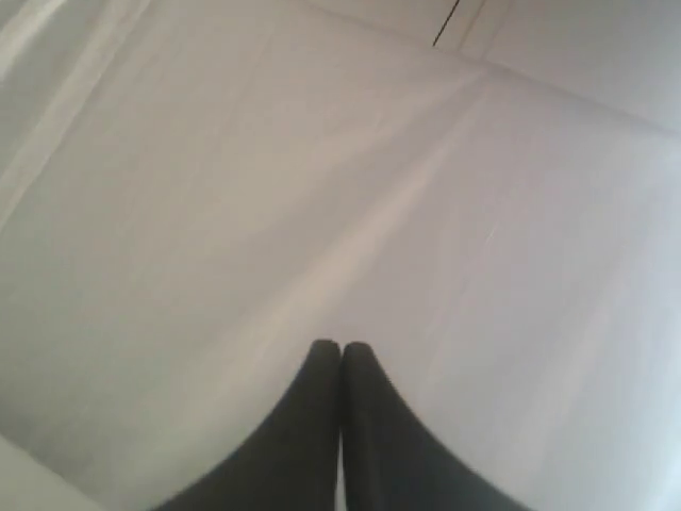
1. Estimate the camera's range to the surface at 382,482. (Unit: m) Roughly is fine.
0.07
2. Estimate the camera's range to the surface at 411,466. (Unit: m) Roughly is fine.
0.07
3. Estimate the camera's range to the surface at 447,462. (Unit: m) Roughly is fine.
0.07
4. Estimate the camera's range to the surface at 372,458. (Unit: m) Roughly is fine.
0.07
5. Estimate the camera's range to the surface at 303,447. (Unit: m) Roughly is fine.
0.07
